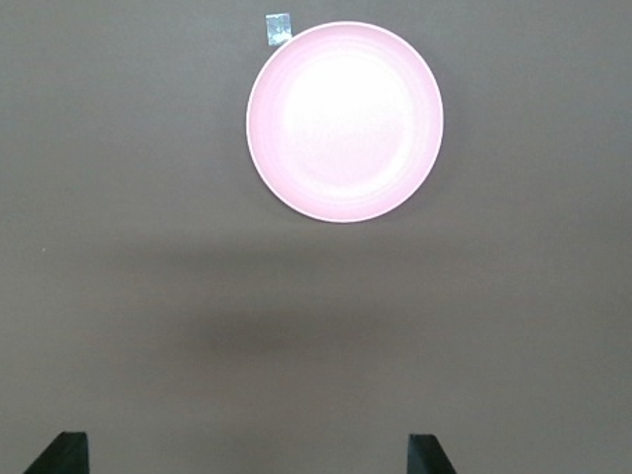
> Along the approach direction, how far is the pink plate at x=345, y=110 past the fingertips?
16.0 inches
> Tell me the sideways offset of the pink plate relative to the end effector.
right 2.9 inches
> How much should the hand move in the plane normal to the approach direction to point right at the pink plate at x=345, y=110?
right 2.9 inches, up 6.4 inches
